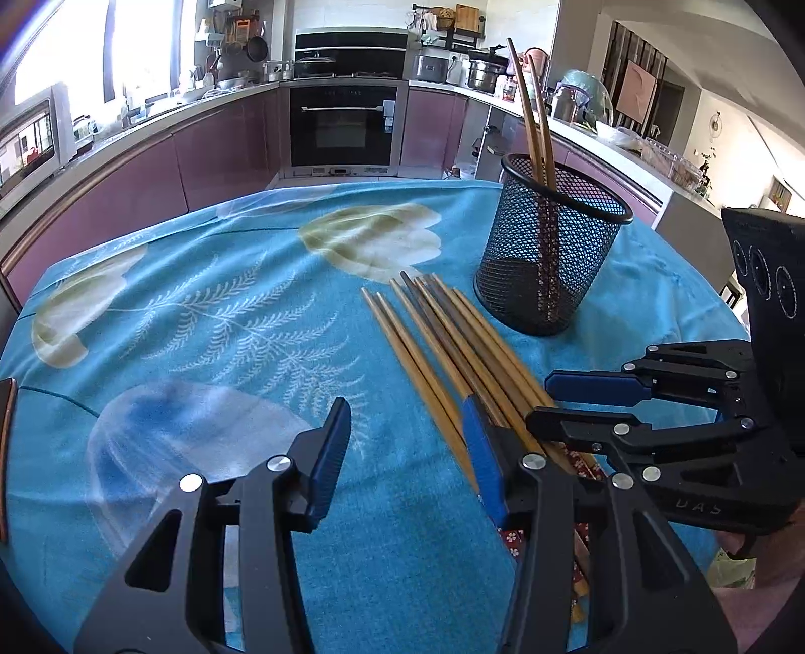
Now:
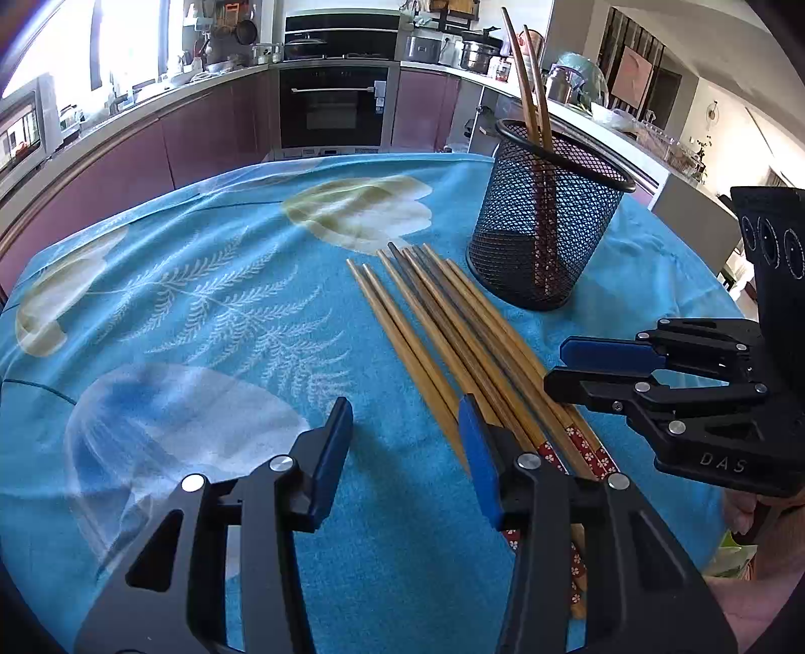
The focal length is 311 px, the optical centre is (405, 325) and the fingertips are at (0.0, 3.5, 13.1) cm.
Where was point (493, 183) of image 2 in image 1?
[499, 214]
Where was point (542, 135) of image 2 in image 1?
[546, 167]
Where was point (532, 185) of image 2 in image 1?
[536, 215]
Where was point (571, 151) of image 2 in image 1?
[574, 181]
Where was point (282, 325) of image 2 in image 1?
[302, 350]
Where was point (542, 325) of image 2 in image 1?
[544, 349]
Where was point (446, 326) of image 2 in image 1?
[454, 352]
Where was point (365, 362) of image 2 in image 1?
[380, 385]
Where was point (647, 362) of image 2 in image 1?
[632, 395]
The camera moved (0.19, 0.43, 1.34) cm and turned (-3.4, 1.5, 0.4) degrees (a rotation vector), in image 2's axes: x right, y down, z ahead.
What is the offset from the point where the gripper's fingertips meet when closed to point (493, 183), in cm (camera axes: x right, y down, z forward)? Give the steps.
Match in image 1: (499, 214)
Lens distortion: too large to triangulate
Depth by eye: about 16.2 cm
Right of the camera: about 5.1 cm
Down from the camera: about -8.2 cm
From the fingertips = (right, down, depth) - fingertips = (5.1, -8.2, 16.2) - (0.0, 3.5, 13.1) = (5.1, -11.7, 3.1) cm
Would the fingertips close on that exact spot? no
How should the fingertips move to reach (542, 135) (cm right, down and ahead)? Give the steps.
Match in image 1: (546, 167)
Lens distortion: too large to triangulate
Depth by eye: about 15.7 cm
Right of the camera: about 8.8 cm
Down from the camera: about -12.1 cm
From the fingertips = (right, down, depth) - fingertips = (8.8, -12.1, 15.7) - (0.0, 3.5, 13.1) = (8.8, -15.6, 2.6) cm
Would the fingertips close on that exact spot? no
